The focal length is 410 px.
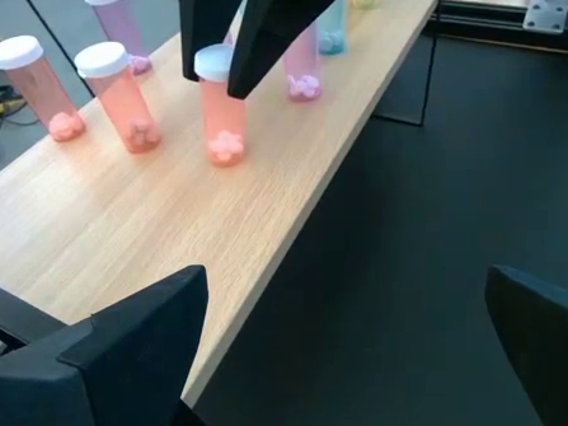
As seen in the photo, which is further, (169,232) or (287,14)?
(169,232)

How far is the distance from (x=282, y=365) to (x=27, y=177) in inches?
8.42

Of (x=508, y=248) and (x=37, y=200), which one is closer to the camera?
(x=37, y=200)

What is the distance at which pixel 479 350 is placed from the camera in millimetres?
293

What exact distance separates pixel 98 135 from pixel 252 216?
5.38 inches

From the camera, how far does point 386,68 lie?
0.946 ft

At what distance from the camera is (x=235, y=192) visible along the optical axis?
0.742ft

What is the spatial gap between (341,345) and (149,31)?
280.4cm

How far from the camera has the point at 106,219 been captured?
0.23 metres

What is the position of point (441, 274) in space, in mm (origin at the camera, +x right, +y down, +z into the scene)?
(133, 51, 339)

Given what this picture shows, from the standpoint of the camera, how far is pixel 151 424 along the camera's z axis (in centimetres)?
8.1

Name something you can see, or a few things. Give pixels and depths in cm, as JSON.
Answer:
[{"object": "pink medicine bottle", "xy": [225, 113], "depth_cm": 22.3}]

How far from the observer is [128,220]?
22.3 centimetres

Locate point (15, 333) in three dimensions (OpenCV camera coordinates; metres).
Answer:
(-0.116, 0.052, 0.182)

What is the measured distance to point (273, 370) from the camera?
0.31m

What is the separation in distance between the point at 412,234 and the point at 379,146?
0.12 meters

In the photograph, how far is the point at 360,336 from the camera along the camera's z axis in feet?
1.03

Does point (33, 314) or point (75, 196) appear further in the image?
point (75, 196)
